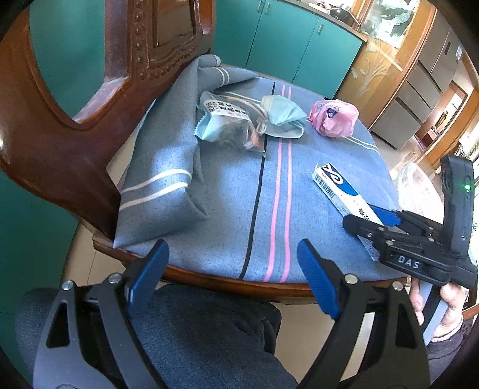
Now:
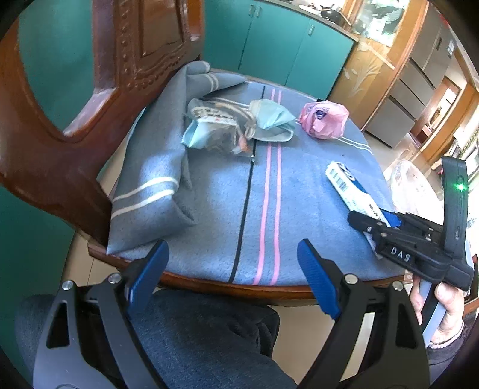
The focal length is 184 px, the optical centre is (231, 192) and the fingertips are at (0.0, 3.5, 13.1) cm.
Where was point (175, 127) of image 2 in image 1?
[187, 119]
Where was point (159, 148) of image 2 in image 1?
[170, 140]
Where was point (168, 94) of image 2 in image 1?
[179, 86]
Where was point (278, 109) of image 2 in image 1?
[290, 106]
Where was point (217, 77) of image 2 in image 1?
[228, 71]
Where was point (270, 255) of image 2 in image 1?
[280, 252]
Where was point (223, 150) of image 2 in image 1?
[235, 144]
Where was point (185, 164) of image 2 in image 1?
[197, 157]
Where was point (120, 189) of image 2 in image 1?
[129, 181]
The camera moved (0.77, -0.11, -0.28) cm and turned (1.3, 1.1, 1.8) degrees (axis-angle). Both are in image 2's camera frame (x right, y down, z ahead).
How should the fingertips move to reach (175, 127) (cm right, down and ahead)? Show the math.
Same point in image 1: (187, 119)
Lens distortion: small
Corrected for the turn = (187, 119) rotated by (-1.3, -1.1, -1.8) degrees = (181, 125)
Disparity in x = 181 - 175 = 6 px, too small to triangulate
Depth: about 16.7 cm
Right of the camera: about -5.5 cm
Down from the camera: about -6.5 cm
From the fingertips = (right, down, depth) - fingertips = (-5.5, -6.5, 16.7) - (0.0, 3.5, 13.1) = (-5.5, -10.0, 3.6) cm
Between the fingers? no
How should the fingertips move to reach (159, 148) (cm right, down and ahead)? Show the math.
Same point in image 1: (170, 140)
Lens distortion: small
Corrected for the turn = (170, 140) rotated by (-1.3, -1.1, -1.8) degrees = (165, 146)
Disparity in x = 165 - 159 = 6 px, too small to triangulate
Depth: about 15.5 cm
Right of the camera: about -6.6 cm
Down from the camera: about -4.0 cm
From the fingertips = (right, down, depth) - fingertips = (-6.6, -4.0, 15.5) - (0.0, 3.5, 13.1) = (-6.6, -7.5, 2.4) cm
Between the fingers? no
